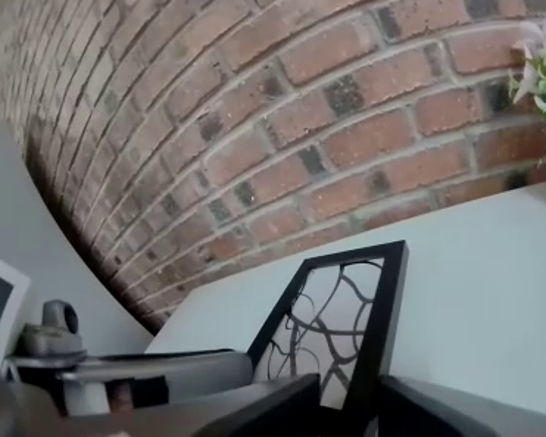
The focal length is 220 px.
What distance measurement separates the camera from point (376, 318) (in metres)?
0.118

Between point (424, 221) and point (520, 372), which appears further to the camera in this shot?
point (424, 221)

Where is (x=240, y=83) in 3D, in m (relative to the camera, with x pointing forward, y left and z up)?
(0.289, 0.049, 0.174)

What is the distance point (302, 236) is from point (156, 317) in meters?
0.659

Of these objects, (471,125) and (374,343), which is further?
(471,125)

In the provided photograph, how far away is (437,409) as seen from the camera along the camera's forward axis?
4.1 cm

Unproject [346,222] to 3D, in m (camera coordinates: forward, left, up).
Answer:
(0.311, -0.104, -0.004)

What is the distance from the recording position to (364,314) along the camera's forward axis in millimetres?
125

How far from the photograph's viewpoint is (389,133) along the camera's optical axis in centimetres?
23.9

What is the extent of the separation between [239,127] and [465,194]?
316mm

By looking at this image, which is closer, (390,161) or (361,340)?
(361,340)

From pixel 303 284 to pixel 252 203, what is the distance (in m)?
0.202

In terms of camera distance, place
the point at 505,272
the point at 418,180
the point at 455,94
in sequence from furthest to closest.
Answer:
the point at 418,180 > the point at 455,94 > the point at 505,272

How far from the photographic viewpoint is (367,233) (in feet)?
0.896

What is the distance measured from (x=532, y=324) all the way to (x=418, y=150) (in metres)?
0.225

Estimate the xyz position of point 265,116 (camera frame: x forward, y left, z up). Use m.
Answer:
(0.296, 0.014, 0.131)

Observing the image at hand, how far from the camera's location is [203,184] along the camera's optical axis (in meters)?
0.385

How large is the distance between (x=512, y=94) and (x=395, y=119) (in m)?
0.148

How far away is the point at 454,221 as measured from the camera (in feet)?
0.609

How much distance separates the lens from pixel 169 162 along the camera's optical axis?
1.289 feet

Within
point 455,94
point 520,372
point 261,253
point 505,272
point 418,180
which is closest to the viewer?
point 520,372

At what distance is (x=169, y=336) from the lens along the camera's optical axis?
1.182 feet

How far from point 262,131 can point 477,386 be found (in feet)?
1.108
